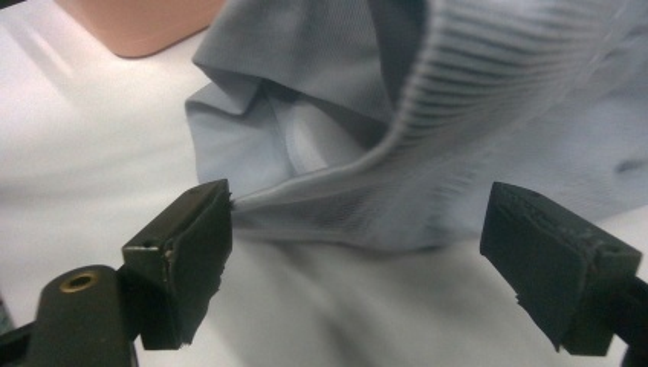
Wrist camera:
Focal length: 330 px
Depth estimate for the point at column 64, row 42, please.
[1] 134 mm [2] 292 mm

2

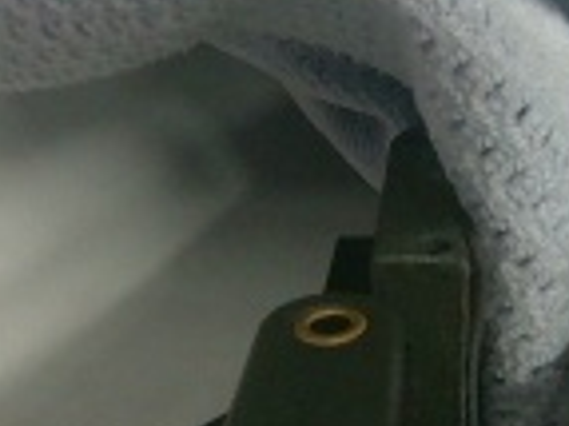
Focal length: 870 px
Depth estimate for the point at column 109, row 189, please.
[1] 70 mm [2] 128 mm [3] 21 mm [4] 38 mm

2

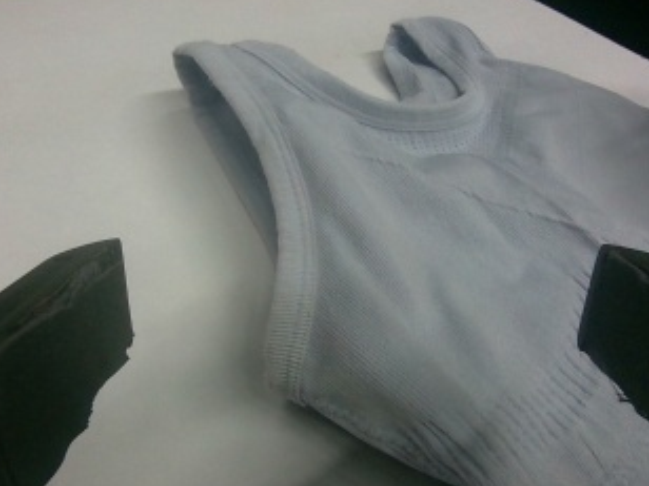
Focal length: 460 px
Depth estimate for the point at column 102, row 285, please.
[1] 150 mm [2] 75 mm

2

